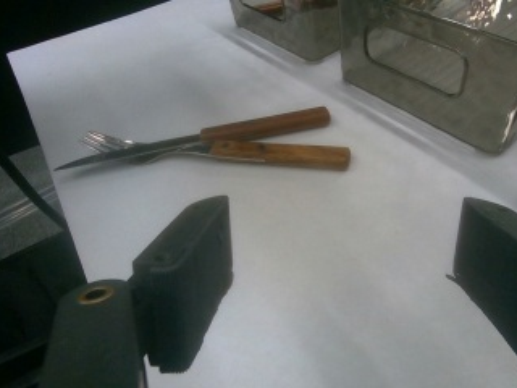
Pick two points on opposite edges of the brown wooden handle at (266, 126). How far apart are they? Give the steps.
Actual span ≈ 9.6 cm
Endpoints: (201, 139), (328, 115)
Span in pixels = √((328 − 201)² + (139 − 115)²) = 129 px
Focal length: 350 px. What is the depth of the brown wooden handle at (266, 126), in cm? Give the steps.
Depth = focal length × actual span ÷ span in pixels = 350 × 9.6 ÷ 129 = 26.0 cm
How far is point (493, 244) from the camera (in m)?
0.084
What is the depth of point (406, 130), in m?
0.259
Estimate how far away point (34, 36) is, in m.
0.982
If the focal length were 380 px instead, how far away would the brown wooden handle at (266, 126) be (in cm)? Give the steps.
Depth = focal length × actual span ÷ span in pixels = 380 × 9.6 ÷ 129 = 28.3 cm
